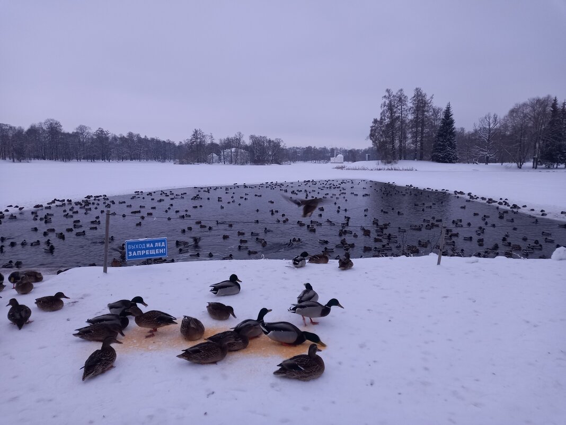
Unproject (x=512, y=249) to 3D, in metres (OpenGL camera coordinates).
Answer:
(9.06, -1.46, -11.63)

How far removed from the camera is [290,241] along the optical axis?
12836 mm

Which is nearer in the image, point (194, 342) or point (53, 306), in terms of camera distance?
point (194, 342)

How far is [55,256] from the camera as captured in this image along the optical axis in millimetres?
10750

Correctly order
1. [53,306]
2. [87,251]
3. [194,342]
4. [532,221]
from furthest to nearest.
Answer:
[532,221]
[87,251]
[53,306]
[194,342]

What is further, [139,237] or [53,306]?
[139,237]

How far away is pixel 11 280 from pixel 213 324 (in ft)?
16.8

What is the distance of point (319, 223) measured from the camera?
55.0ft

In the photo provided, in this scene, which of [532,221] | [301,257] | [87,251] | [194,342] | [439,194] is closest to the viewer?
[194,342]

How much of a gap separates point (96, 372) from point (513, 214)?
75.8ft

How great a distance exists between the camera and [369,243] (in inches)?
512

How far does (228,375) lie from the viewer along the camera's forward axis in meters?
3.72

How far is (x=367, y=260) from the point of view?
858 cm

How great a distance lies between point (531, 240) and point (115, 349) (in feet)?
53.5

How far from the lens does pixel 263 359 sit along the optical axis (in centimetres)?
407

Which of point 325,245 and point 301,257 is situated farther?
point 325,245

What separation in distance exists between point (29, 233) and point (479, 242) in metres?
20.0

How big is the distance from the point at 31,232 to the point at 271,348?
14.6 metres

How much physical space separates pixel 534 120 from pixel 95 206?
61995mm

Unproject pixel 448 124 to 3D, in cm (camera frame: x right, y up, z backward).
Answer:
(3171, 1684, -5647)

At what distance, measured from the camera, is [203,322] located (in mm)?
5039

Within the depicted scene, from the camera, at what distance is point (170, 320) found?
183 inches

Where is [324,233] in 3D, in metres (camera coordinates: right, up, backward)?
(2.08, -1.05, -14.95)
